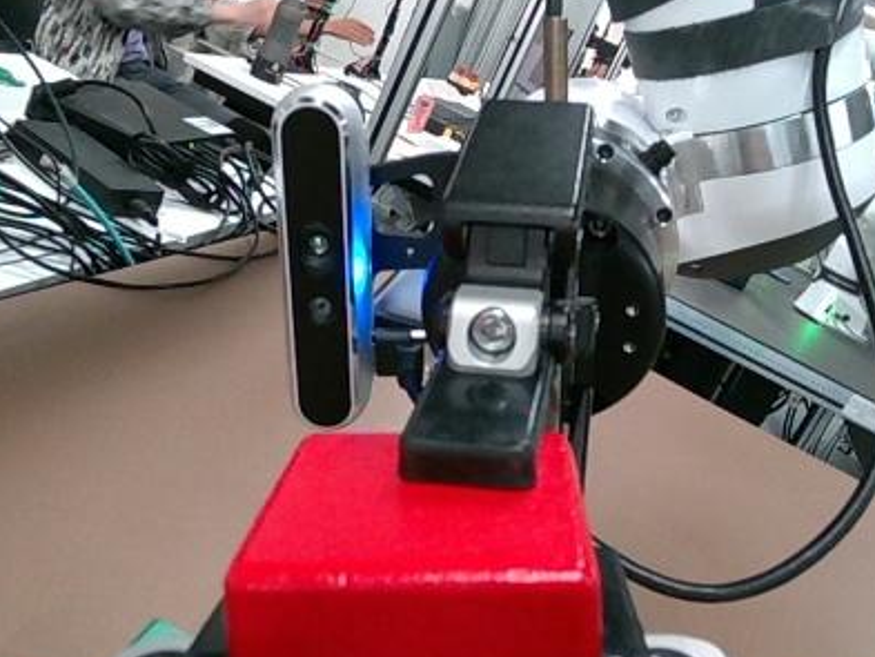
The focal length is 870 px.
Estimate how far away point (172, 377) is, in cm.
72.1
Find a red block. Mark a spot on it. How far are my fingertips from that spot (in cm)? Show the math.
Where the fingertips would meet: pixel (431, 592), depth ~ 16.4 cm
Red block: pixel (417, 622), depth ~ 11.0 cm
Ahead = object depth - fingertip depth = 11.0 - 16.4 = -5.4 cm
Right of the fingertips ~ 0.2 cm
Down from the fingertips ~ -1.7 cm
Straight-line distance = sqrt(ahead**2 + right**2 + down**2) = sqrt((-5.4)**2 + 0.2**2 + (-1.7)**2) = 5.7 cm
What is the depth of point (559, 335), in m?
0.159
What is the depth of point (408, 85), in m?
1.337
